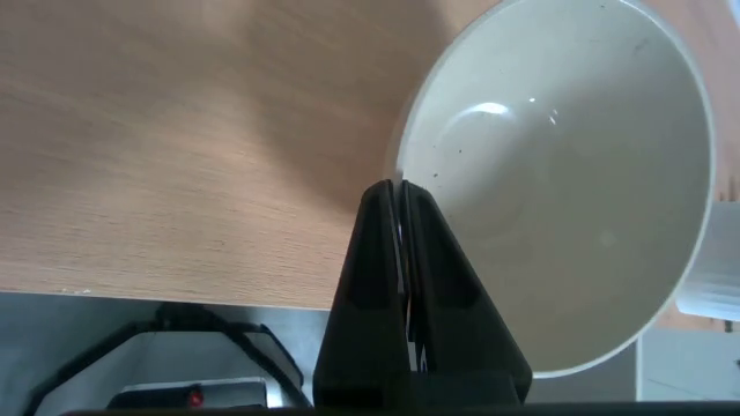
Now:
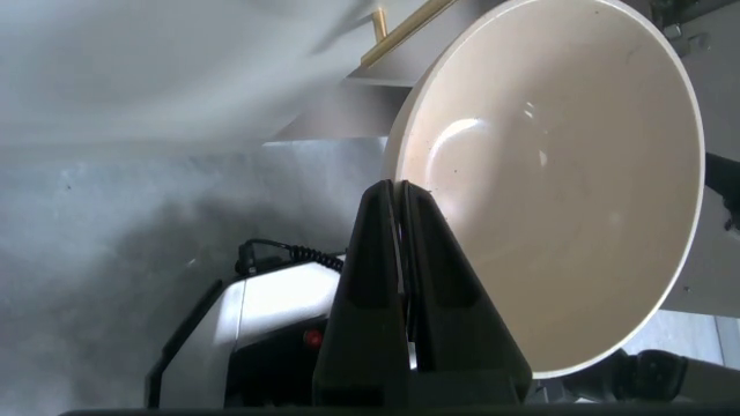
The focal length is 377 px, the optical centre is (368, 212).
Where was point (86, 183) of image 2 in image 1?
hidden
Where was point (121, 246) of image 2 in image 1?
hidden
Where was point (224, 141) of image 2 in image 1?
hidden
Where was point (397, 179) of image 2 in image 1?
on the gripper
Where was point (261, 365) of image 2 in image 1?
out of view
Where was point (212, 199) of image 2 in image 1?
hidden
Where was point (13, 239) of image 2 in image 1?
out of view
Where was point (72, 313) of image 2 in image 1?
out of view
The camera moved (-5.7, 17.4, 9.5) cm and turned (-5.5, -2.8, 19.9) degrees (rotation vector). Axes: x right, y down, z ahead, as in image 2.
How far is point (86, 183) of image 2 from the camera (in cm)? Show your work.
Match in image 1: hidden, so can't triangulate
Depth ≈ 64.3 cm
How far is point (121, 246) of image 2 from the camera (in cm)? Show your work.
Match in image 1: hidden, so can't triangulate
Depth ≈ 66.8 cm
